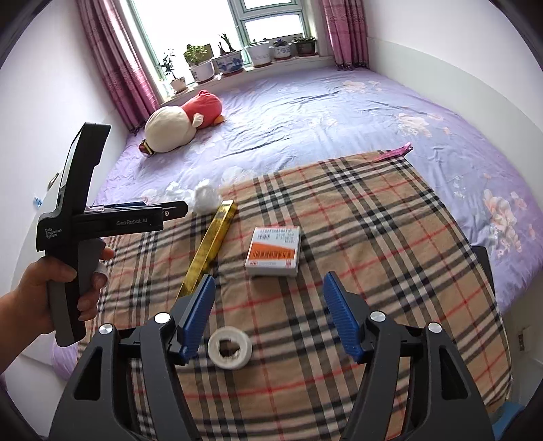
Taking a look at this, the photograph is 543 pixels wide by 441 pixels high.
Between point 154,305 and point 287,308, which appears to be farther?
point 154,305

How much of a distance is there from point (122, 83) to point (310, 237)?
1829 mm

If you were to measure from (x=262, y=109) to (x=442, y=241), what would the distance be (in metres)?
1.175

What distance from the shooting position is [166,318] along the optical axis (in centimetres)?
6.8

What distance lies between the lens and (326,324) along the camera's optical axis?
0.539ft

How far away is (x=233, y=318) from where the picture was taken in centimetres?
18.7

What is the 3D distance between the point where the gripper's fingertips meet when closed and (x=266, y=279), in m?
0.079

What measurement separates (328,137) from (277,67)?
1.113 m

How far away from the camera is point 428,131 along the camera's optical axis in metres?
0.683

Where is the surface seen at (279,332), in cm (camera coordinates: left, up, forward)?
(-0.8, -9.8, 16.9)

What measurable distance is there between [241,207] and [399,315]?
9.11 inches

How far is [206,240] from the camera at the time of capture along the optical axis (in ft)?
0.790

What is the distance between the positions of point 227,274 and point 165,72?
73.49 inches

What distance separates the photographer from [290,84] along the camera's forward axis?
128.1 cm

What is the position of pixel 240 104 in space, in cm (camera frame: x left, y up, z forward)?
(20.2, 78.6, 121.6)

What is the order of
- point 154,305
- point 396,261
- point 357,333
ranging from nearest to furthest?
point 357,333 → point 396,261 → point 154,305

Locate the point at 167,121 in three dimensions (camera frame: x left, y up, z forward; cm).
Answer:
(55.0, 54.0, 91.6)

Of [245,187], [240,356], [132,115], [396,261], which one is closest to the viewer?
[240,356]

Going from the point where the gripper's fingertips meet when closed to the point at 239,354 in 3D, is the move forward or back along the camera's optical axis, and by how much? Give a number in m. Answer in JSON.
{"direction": "forward", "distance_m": 0.025}

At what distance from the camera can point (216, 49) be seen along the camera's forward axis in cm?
121.6

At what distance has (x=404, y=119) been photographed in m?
0.775

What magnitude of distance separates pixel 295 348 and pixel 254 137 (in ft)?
2.960

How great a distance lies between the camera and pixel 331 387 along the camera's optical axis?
0.127m

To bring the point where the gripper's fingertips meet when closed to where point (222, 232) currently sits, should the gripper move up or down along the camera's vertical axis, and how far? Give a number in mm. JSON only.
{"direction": "up", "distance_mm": 25}

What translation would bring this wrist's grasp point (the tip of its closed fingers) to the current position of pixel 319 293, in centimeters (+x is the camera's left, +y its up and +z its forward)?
(-4.4, -2.9, 5.5)

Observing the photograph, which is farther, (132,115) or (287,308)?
(132,115)

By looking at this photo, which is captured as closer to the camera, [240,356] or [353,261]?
[240,356]
